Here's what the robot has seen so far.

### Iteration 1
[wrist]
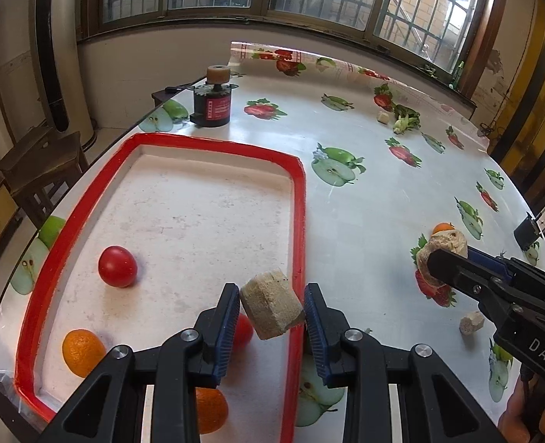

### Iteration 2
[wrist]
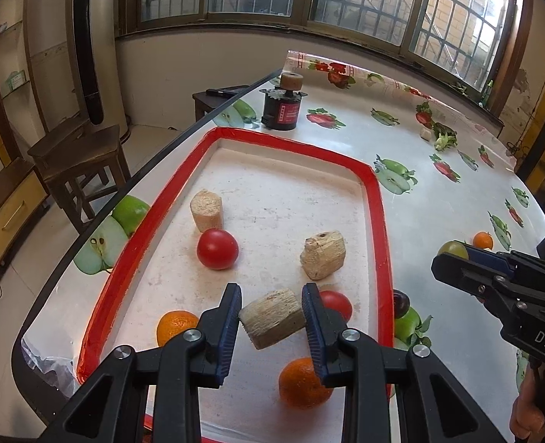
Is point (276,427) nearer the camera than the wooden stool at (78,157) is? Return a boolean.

True

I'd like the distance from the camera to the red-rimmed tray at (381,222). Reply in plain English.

Approximately 21.8 centimetres.

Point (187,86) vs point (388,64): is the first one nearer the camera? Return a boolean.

False

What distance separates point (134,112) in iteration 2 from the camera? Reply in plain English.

164.9 centimetres, roughly.

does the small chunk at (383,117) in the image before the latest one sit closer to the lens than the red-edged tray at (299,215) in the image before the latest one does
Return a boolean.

False

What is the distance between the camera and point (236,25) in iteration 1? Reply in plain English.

Roughly 97.2 centimetres.

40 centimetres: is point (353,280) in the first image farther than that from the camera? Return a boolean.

False

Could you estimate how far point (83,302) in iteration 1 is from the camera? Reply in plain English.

Maybe 14.1 centimetres.

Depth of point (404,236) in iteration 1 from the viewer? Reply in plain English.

The camera is 24.9 centimetres from point (404,236) in iteration 1.

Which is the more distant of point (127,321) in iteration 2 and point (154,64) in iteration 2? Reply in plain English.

Point (154,64) in iteration 2 is farther.

